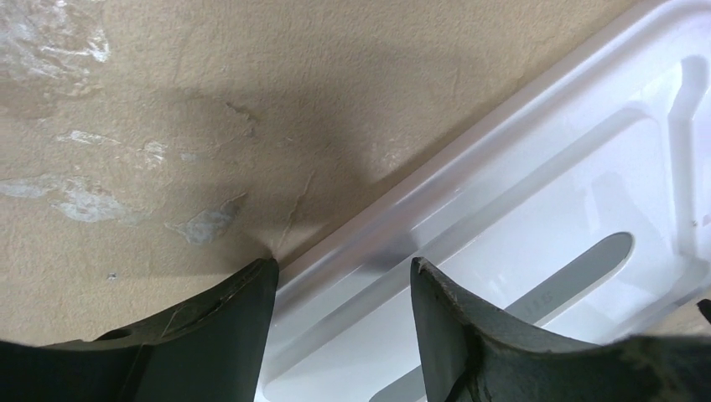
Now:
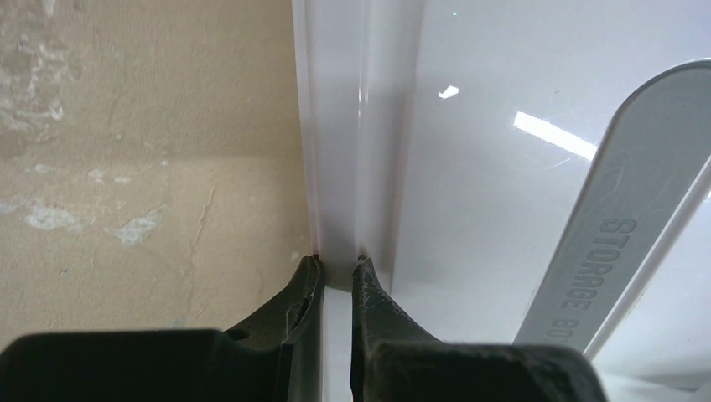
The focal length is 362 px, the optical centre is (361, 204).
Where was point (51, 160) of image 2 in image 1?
[93, 125]
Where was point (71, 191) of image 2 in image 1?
[121, 171]
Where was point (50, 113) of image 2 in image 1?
[91, 51]
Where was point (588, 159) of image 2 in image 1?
out of view
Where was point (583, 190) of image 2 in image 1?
out of view
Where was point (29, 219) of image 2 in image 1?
[66, 207]
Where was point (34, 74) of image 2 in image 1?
out of view
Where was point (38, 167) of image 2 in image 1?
[74, 135]
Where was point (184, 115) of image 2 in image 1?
[286, 64]
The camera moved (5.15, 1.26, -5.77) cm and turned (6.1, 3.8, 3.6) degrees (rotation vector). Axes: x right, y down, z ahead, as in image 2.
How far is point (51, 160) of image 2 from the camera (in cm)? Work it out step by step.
In image 1: (93, 125)
Lens distortion: small
Without the rotation = (93, 125) rotated by (-6.1, -3.8, -3.6) degrees = (55, 180)
Parallax in y = 180 − 160 = 20 px
Pixels from centre = 180 − 204 = -24 px
Depth = (focal length × move down − pixels from centre × move ahead) ÷ parallax = (362 × 1.26 − (-24) × (-5.77)) ÷ 20 = (456.12 − 138.48) ÷ 20 = 317.64 ÷ 20 = 15.9 cm
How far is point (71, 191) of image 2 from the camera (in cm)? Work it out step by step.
In image 1: (121, 171)
Lens distortion: small
Without the rotation = (121, 171) rotated by (-6.1, -3.8, -3.6) degrees = (85, 226)
Parallax in y = 226 − 191 = 35 px
Pixels from centre = 226 − 204 = 22 px
Depth = (focal length × move down − pixels from centre × move ahead) ÷ parallax = (362 × 1.26 − 22 × (-5.77)) ÷ 35 = (456.12 − (-126.94)) ÷ 35 = 583.06 ÷ 35 = 16.7 cm
